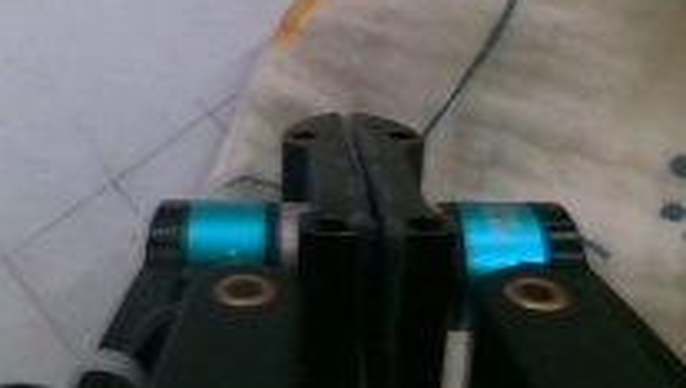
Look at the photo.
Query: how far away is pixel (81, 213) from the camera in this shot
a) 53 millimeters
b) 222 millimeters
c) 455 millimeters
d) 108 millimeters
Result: d
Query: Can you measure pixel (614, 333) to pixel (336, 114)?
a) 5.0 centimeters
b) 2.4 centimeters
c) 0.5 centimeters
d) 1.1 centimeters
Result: a
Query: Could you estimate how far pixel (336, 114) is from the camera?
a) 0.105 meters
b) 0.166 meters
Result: a
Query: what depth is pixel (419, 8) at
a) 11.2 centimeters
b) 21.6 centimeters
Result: a
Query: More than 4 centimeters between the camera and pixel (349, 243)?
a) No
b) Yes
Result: b
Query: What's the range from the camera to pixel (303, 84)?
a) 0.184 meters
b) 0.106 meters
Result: b
